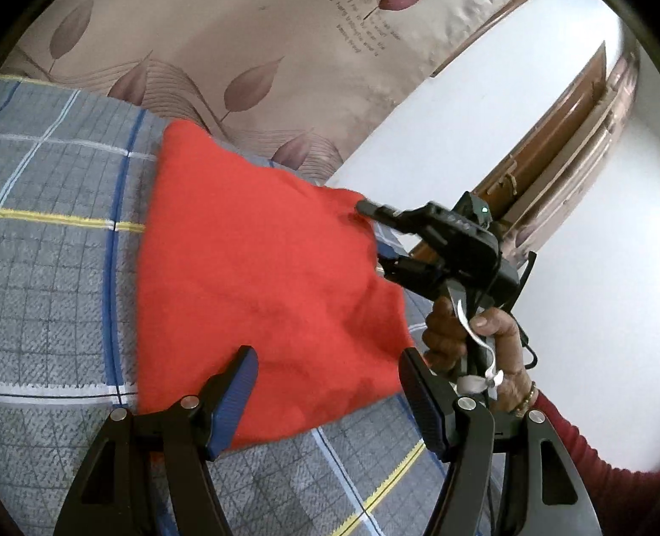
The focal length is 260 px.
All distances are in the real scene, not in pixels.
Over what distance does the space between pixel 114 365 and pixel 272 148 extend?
373 mm

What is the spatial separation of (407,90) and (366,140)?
0.126 m

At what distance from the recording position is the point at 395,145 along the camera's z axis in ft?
1.554

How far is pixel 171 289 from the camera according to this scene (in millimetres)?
117

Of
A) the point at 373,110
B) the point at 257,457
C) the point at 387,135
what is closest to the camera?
the point at 257,457

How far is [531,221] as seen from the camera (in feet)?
2.877

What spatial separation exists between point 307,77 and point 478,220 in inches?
11.19

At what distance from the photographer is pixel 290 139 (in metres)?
0.376

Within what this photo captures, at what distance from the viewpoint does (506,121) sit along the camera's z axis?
1.761ft

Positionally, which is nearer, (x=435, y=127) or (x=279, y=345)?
(x=279, y=345)

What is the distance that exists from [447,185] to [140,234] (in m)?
0.737

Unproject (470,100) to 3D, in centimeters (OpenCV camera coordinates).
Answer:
(31.7, -38.4, 43.9)

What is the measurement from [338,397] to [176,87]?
37.4 cm

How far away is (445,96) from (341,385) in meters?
0.548

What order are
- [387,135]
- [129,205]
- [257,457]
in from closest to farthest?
[257,457]
[129,205]
[387,135]

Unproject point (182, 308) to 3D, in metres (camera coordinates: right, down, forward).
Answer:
(-0.074, 0.020, 0.115)

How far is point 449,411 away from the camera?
0.219ft

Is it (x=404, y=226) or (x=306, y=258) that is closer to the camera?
(x=306, y=258)

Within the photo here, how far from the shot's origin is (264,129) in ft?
1.103

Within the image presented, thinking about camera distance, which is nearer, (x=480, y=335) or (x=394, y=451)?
(x=394, y=451)

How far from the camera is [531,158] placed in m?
0.751

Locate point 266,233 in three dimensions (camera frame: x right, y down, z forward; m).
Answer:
(-0.045, -0.024, 0.179)

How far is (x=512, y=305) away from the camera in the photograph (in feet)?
3.422
